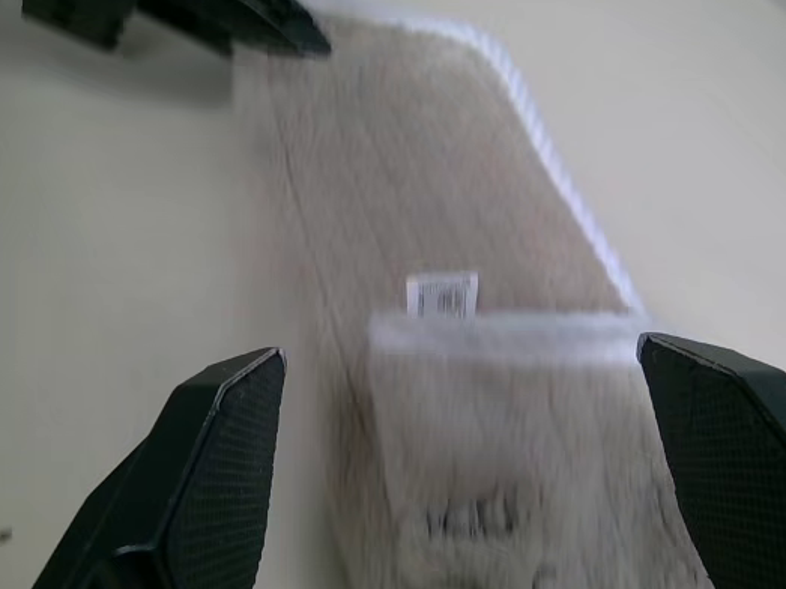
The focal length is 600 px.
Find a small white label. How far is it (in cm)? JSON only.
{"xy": [441, 295], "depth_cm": 16.4}
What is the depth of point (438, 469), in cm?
12.1
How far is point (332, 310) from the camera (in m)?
0.16
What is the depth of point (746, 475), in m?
0.07
